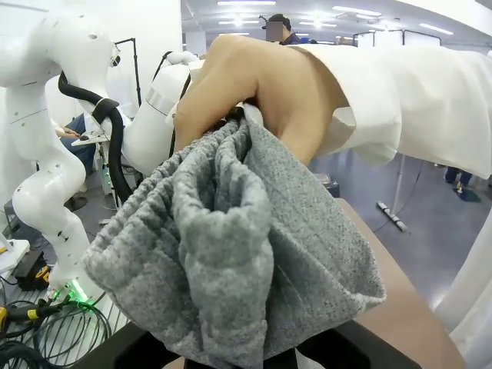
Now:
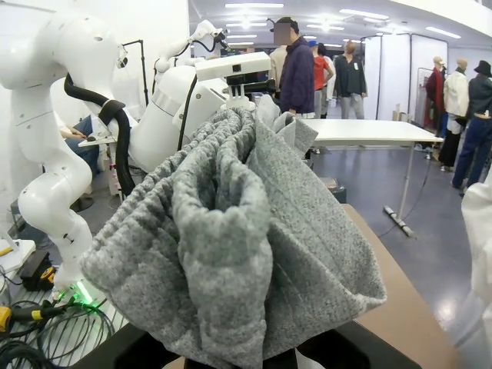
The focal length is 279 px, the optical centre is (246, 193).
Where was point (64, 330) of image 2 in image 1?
[60, 329]
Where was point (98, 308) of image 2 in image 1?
[94, 306]
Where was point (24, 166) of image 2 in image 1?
[18, 164]
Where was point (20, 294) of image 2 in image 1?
[15, 293]
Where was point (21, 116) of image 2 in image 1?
[16, 114]
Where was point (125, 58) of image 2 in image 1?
[118, 57]
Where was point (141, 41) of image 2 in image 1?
[133, 40]
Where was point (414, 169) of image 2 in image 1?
[407, 165]
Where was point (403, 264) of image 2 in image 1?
[398, 258]
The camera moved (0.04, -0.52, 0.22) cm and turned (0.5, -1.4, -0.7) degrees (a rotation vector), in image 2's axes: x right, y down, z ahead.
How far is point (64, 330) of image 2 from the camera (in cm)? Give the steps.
In image 1: (60, 329)
Lens distortion: too large to triangulate
Depth by eye ≈ 56.9 cm
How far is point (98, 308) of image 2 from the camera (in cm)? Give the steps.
In image 1: (94, 306)
Lens distortion: too large to triangulate
Depth by eye ≈ 64.7 cm
